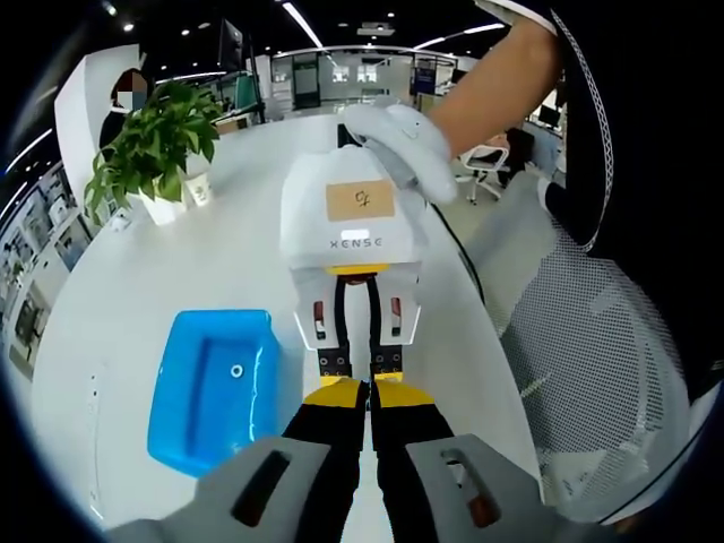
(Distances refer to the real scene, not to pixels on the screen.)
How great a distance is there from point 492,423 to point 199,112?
704 millimetres

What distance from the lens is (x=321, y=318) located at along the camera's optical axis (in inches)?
6.30

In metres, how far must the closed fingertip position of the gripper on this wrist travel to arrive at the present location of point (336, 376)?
0.055

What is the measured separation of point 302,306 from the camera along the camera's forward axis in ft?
0.524

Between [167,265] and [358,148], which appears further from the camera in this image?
[167,265]

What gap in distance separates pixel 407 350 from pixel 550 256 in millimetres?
199

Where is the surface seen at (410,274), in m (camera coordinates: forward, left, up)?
(0.157, -0.028, 0.000)

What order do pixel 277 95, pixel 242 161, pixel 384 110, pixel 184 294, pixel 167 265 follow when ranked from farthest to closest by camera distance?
pixel 277 95 → pixel 242 161 → pixel 167 265 → pixel 184 294 → pixel 384 110

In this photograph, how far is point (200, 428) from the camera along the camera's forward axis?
0.162m

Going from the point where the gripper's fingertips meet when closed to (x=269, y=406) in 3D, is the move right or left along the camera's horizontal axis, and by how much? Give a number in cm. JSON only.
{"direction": "left", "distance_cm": 9.2}

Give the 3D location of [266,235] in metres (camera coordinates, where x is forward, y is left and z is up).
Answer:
(0.379, 0.172, 0.064)

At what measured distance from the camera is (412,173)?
94 mm

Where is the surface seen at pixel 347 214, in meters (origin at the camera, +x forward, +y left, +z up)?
(0.088, 0.007, 0.022)

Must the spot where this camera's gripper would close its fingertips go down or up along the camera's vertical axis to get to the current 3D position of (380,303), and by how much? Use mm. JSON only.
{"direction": "up", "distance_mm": 38}

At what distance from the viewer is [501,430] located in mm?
171

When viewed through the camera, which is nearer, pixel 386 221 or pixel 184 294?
pixel 386 221

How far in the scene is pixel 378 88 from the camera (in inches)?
160.53

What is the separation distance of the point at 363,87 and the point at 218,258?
5.482 meters

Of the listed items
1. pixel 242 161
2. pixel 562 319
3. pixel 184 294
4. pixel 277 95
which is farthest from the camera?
pixel 277 95

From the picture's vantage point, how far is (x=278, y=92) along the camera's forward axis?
387.8 cm

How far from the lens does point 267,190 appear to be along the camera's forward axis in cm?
50.2

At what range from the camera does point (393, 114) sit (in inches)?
3.33

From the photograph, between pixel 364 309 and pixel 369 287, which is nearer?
pixel 369 287

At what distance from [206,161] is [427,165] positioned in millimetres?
595

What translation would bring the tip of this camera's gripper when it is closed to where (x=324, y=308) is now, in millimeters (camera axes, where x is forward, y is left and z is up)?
(44, 33, 35)

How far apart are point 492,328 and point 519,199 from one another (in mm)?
170

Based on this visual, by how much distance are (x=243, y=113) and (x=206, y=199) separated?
3.860ft
